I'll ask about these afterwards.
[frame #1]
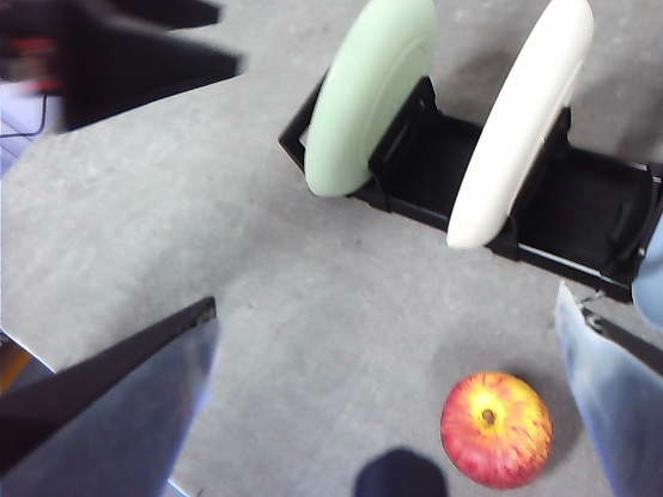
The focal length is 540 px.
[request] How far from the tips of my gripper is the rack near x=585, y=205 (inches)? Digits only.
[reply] 14.6
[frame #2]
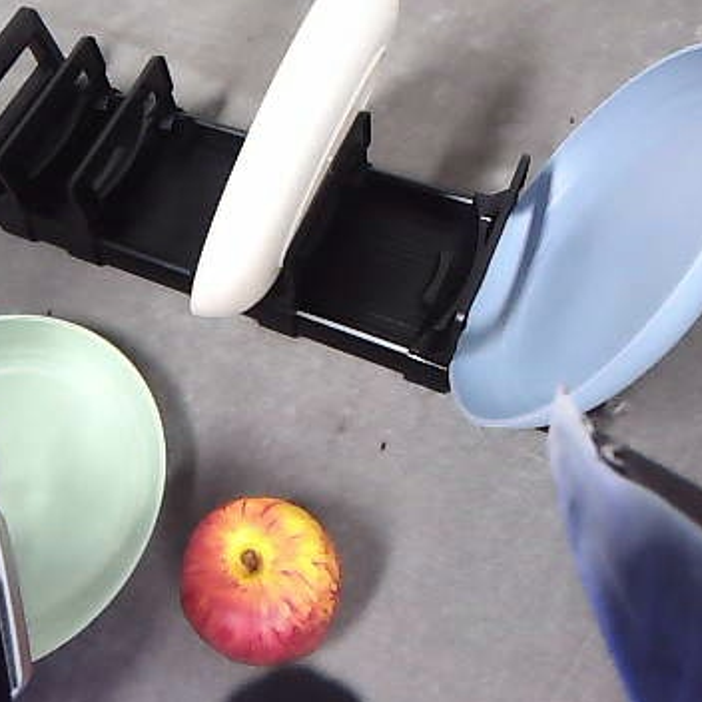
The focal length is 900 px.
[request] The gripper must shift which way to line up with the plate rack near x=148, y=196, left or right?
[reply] left
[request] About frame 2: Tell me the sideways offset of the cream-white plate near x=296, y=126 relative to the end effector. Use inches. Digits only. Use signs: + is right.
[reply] 0.3
